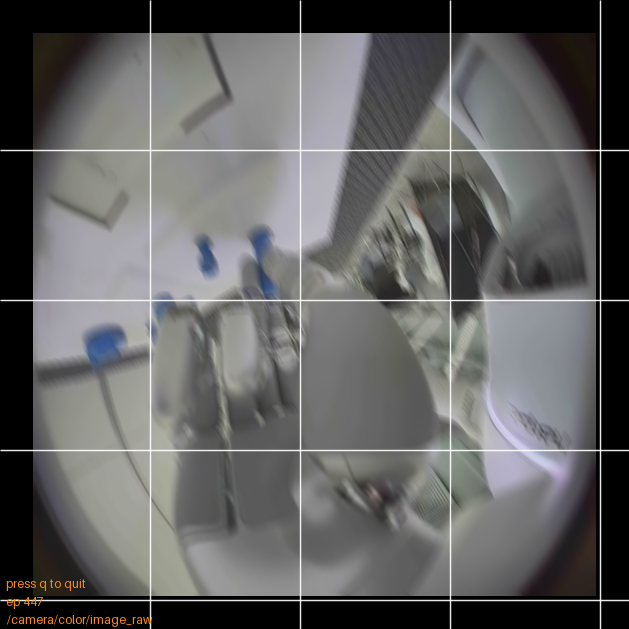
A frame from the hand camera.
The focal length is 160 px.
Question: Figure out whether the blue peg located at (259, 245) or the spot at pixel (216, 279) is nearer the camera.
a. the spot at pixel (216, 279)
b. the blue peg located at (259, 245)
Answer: b.

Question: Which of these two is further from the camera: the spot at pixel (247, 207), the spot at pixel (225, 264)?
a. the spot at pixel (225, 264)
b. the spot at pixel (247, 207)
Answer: a.

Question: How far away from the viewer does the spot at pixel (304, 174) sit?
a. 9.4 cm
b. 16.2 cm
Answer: a.

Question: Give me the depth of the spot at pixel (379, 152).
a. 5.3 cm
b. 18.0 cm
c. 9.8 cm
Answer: c.

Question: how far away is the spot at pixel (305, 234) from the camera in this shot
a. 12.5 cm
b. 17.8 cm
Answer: b.

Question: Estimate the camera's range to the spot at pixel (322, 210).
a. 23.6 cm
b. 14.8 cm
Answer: b.

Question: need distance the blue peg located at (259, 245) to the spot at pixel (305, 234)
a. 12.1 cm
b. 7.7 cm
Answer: b.

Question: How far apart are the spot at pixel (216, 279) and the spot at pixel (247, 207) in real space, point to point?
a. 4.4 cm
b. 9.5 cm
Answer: b.

